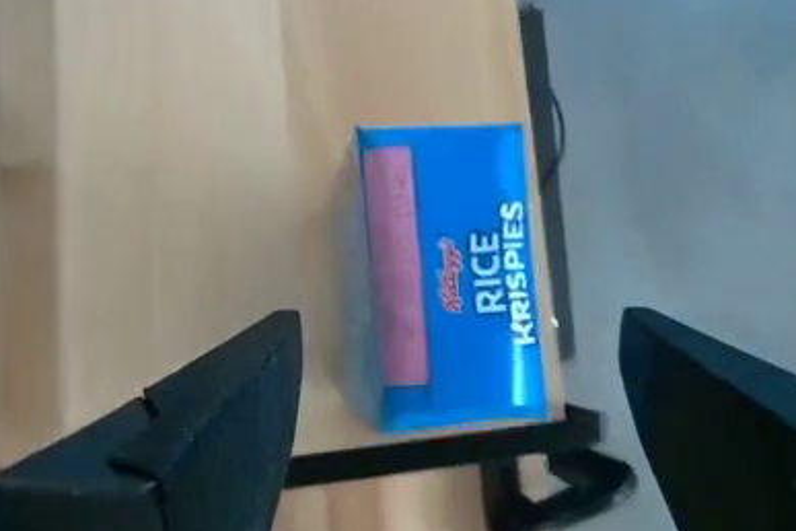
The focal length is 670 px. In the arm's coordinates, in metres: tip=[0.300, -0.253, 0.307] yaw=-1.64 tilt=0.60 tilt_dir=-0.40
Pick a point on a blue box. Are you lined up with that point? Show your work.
Blue box: pixel (445, 355)
Going straight down, the gripper lands at: (415, 341)
Gap right in the image ≈ 0.006 m
Gap up in the image ≈ -0.003 m
Image right, in the arm's axes = (cos(yaw), sin(yaw)) = (cos(-1.64), sin(-1.64)) = (-0.069, -0.998)
Image up, in the arm's axes = (-sin(yaw), cos(yaw)) = (0.998, -0.069)
Move = gap right × image right + gap up × image up = 0.006 × (-0.069, -0.998) + (-0.003) × (0.998, -0.069) = (-0.003, -0.006) m
New position = tip + move = (0.300, -0.253) + (-0.003, -0.006) = (0.297, -0.259) m
Distance to move = √((-0.003)² + (-0.006)²) = 0.007 m
Lined up (within 0.02 m)? 0.007 < 0.02, so yes
